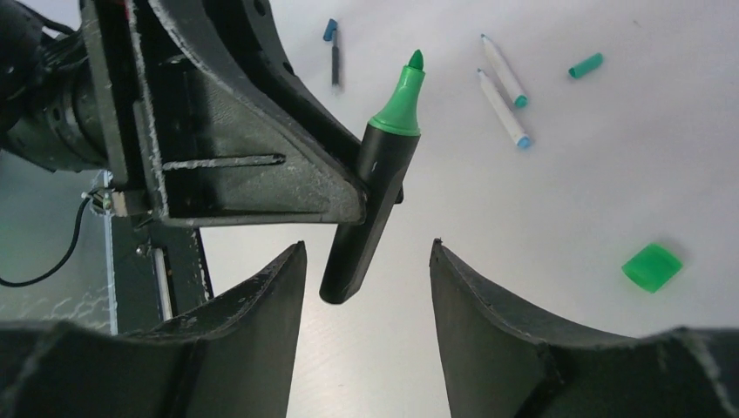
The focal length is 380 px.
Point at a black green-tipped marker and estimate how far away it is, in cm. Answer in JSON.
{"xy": [391, 138], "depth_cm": 12.2}
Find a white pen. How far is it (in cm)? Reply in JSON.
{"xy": [509, 121], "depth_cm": 36.7}
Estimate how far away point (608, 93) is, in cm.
35.4
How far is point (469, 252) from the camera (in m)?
0.336
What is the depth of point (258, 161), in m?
0.136
